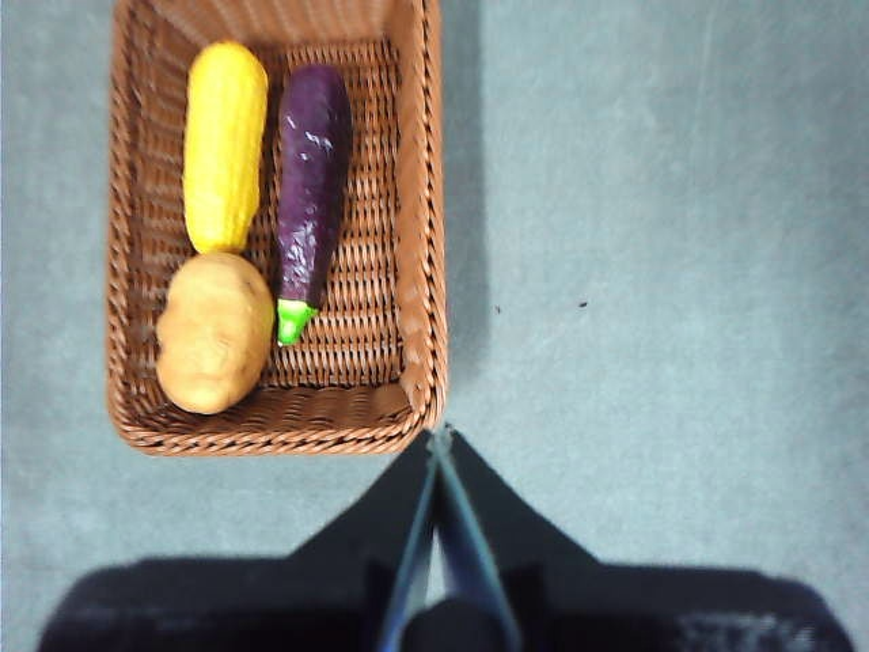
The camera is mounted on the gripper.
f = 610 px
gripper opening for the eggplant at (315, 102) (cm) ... 3.7
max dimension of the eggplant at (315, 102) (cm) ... 14.6
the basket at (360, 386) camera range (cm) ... 38.5
